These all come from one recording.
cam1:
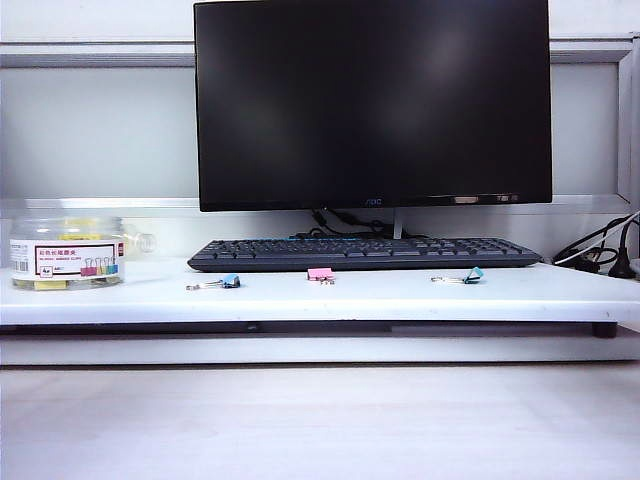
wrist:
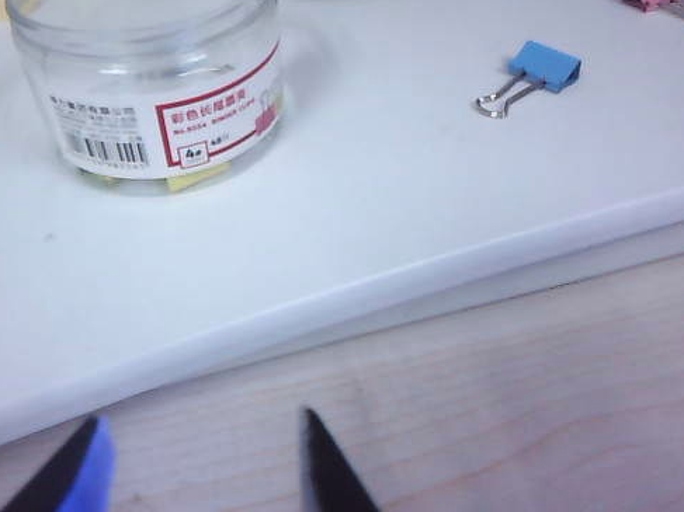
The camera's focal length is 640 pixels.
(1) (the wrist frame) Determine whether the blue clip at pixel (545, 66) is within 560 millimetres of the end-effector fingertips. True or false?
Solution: True.
